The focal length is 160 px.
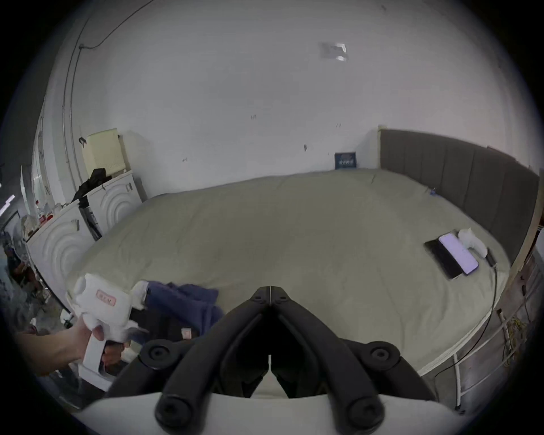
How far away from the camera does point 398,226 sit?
1.316ft

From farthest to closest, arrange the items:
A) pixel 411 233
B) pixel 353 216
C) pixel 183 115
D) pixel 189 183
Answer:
pixel 189 183
pixel 183 115
pixel 353 216
pixel 411 233

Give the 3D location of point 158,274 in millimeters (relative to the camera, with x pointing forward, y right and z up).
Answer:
(381, -337, -168)

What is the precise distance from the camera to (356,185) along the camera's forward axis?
2.391ft

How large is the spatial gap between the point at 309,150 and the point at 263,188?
51.1cm

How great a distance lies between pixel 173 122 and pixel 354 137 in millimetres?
1445

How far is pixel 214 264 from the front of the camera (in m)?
0.402

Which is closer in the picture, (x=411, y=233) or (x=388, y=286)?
(x=388, y=286)

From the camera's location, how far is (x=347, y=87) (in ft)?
2.774

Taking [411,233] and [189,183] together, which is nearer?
[411,233]

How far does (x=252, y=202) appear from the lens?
73.9 centimetres

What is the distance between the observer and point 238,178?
1239 millimetres

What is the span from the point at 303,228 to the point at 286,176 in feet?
2.164

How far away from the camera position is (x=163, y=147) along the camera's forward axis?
3.666 ft

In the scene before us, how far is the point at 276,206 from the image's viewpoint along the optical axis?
654mm

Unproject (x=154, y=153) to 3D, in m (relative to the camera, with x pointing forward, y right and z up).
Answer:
(1.139, -1.072, 0.592)

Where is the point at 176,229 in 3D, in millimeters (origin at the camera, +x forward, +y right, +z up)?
(609, -405, -49)

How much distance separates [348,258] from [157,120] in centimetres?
163.9

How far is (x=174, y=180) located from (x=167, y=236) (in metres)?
0.924

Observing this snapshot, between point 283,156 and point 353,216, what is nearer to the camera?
point 353,216

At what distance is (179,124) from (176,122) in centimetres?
3.5

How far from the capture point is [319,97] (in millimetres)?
911

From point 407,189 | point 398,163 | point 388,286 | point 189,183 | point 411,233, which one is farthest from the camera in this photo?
point 189,183
